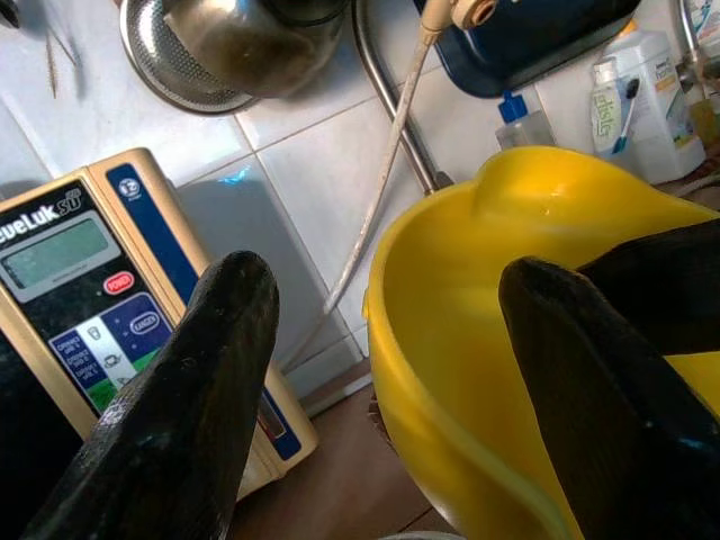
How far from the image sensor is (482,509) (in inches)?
3.16

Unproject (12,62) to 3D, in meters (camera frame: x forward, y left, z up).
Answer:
(0.439, 0.344, 0.201)

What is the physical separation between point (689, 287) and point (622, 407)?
69mm

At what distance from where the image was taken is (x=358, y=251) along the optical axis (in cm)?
53.6

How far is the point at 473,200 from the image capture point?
14.9 cm

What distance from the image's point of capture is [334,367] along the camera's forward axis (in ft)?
1.754

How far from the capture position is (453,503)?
86 mm

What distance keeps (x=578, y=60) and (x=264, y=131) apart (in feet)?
1.492

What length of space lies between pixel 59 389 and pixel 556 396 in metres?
0.331

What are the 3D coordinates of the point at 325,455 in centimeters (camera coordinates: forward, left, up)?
(39.3, 3.3, -16.5)

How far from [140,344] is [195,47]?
0.904ft

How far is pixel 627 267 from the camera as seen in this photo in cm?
12.3

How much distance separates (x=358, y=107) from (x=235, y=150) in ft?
0.513

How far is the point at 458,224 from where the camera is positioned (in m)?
0.146

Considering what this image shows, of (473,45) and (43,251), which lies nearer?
(43,251)

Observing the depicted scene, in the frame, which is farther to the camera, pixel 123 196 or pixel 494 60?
pixel 494 60

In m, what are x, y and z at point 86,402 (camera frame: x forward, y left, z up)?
(0.305, 0.190, -0.093)

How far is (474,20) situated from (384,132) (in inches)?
7.57

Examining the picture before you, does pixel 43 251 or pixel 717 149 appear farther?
pixel 717 149

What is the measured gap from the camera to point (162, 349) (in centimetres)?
6.8

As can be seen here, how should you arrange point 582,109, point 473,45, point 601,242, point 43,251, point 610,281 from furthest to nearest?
point 582,109 → point 473,45 → point 43,251 → point 601,242 → point 610,281

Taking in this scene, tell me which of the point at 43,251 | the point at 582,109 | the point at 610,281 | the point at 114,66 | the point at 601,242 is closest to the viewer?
the point at 610,281

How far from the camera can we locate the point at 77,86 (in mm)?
455
